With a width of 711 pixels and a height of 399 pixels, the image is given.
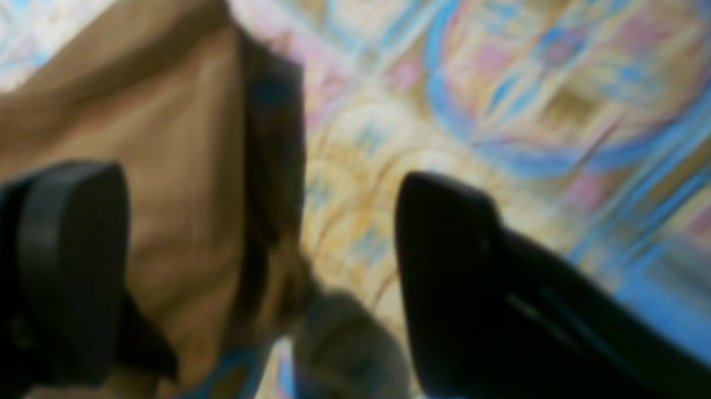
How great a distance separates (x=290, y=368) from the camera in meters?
0.17

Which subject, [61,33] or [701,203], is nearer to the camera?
[701,203]

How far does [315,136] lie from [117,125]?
7.5 centimetres

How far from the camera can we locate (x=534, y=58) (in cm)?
19.5

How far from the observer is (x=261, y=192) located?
0.20 metres

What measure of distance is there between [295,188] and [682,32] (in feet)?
0.42

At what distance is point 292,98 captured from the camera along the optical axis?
212 mm

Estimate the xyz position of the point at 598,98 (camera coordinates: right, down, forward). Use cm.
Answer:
(7.2, -3.1, 18.6)

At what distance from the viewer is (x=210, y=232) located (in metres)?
0.17

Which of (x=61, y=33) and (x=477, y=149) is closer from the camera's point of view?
(x=477, y=149)

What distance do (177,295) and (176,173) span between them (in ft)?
0.14

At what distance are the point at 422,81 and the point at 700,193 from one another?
3.44 inches

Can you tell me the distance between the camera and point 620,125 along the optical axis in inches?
7.10

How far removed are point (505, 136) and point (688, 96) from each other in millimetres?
49

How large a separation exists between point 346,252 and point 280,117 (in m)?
0.06

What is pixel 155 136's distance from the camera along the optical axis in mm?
188

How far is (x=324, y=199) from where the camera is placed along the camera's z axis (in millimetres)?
194

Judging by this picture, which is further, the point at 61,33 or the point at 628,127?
the point at 61,33

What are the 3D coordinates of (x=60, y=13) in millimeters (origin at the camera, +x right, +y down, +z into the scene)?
(-155, -99, 266)

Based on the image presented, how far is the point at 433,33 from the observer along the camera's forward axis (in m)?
0.21

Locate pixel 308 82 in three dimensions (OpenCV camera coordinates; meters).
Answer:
(-0.020, -0.046, 0.214)
